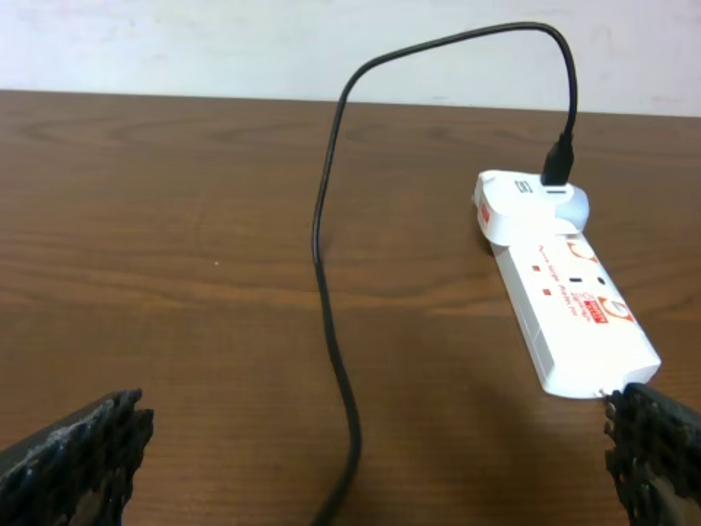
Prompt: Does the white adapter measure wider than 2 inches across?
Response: yes

